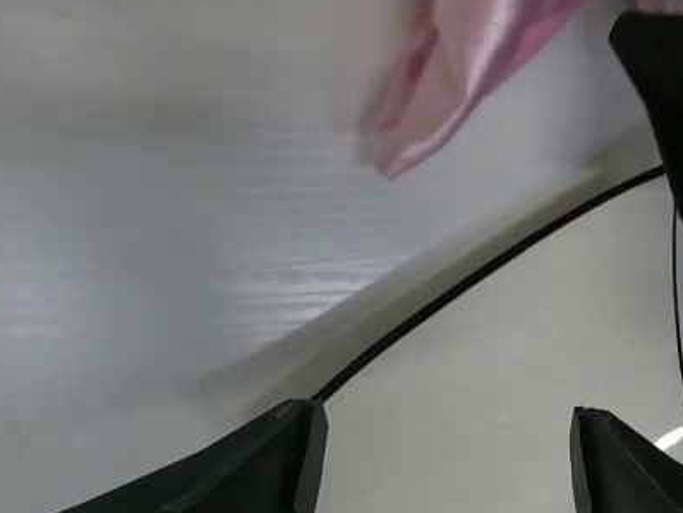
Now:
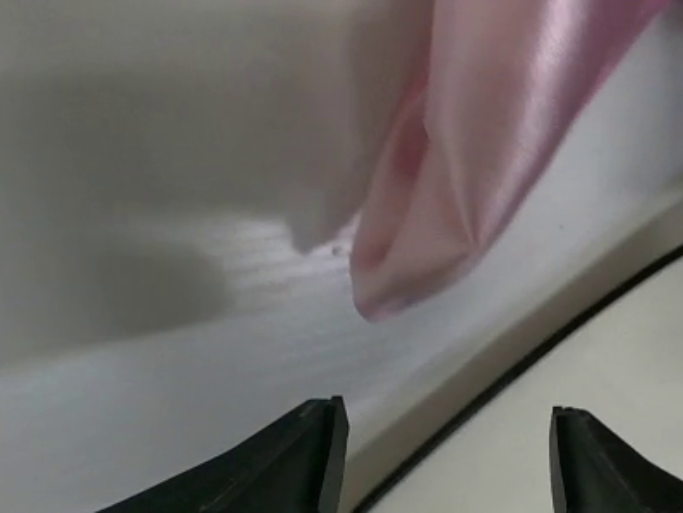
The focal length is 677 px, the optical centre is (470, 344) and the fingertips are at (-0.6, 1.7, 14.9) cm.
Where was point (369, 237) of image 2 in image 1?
[387, 113]
